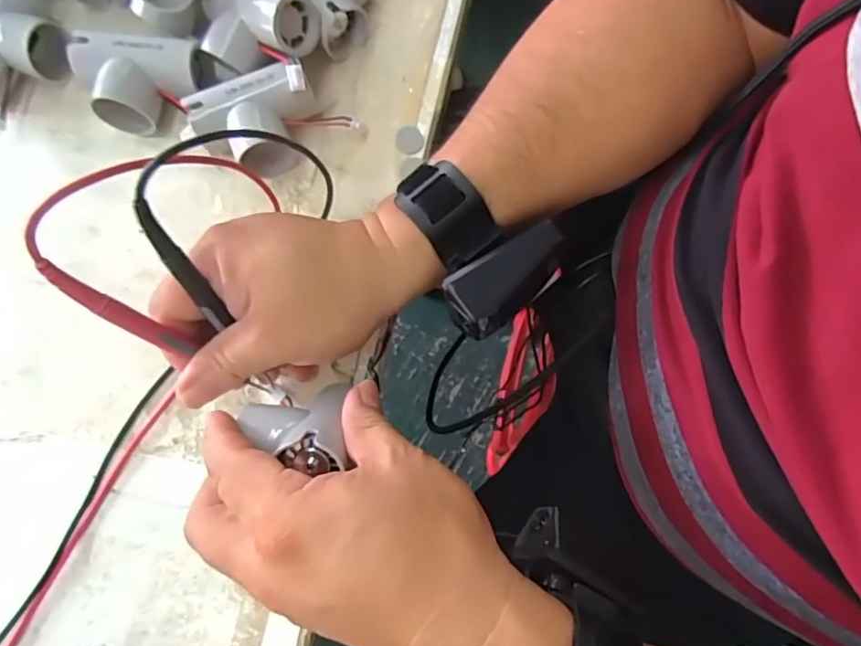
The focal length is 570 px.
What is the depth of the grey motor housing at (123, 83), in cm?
34.8
